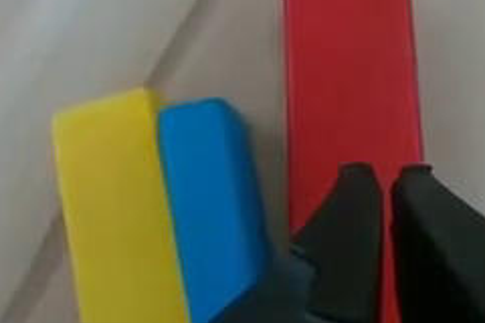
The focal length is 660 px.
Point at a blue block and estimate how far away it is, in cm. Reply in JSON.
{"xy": [211, 180], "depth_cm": 13.3}
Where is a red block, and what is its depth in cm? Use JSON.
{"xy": [350, 35], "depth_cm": 14.7}
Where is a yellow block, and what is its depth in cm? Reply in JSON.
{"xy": [104, 132], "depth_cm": 14.4}
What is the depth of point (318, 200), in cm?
13.8
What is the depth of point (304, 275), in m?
0.068
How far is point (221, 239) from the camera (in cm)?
13.0
